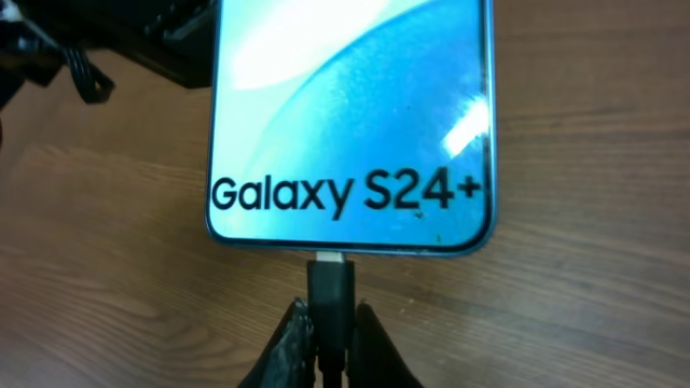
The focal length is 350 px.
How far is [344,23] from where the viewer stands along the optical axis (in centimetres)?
7.9

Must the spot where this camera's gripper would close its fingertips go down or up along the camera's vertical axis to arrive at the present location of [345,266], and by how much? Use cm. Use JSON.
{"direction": "up", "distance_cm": 1.8}

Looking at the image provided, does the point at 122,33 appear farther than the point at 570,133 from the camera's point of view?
No

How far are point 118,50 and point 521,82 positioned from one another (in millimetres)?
337

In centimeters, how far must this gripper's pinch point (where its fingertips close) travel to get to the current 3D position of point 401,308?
20.5

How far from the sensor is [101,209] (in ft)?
1.524

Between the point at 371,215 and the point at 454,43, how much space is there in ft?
0.132

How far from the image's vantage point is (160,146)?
0.482 metres

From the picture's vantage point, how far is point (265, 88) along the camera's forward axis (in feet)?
0.274

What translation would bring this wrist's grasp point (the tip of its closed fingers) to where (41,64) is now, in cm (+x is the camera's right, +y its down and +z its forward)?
(-13.6, -9.3, 6.3)

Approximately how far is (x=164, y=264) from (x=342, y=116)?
0.379 meters

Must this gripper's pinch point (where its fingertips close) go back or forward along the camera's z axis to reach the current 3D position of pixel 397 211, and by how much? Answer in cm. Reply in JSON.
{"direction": "back", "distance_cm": 2.2}

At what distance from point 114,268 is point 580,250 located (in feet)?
1.553

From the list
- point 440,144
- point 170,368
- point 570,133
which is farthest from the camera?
point 170,368

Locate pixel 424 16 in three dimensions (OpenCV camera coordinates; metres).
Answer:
(0.018, -0.038, 0.075)

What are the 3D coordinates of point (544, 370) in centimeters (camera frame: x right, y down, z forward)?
(13.9, 12.1, 23.7)

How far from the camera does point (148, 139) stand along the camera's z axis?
497 mm

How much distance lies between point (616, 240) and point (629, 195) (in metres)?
0.039

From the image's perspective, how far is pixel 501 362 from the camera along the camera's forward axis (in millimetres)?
247

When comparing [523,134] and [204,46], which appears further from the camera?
[523,134]

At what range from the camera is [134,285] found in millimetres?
389

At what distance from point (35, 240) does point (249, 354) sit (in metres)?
0.394

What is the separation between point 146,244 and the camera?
0.410 meters

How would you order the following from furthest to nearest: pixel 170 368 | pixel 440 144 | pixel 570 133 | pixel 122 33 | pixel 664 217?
1. pixel 170 368
2. pixel 570 133
3. pixel 664 217
4. pixel 122 33
5. pixel 440 144

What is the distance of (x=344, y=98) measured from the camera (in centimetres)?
7.8

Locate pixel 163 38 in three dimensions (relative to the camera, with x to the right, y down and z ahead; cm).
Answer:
(-6.3, -5.5, 12.3)

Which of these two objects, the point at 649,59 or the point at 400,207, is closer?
the point at 400,207
